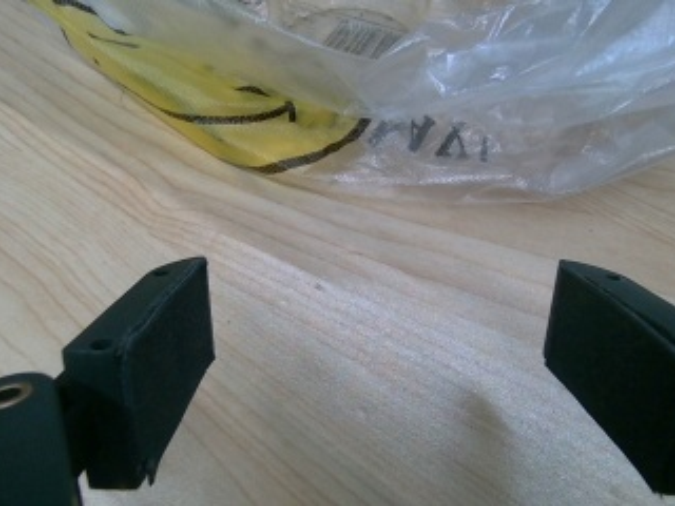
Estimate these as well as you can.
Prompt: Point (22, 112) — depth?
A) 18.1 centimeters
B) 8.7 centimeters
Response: A)

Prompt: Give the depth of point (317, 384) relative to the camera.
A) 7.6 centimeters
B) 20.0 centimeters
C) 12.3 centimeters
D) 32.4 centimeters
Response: C)

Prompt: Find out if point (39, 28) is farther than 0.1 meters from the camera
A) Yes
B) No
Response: A)

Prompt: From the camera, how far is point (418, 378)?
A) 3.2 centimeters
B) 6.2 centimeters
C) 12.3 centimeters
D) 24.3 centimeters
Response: C)

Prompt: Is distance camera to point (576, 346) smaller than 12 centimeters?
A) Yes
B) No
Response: A)

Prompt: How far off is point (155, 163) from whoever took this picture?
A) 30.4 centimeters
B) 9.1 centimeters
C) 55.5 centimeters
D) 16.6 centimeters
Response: D)

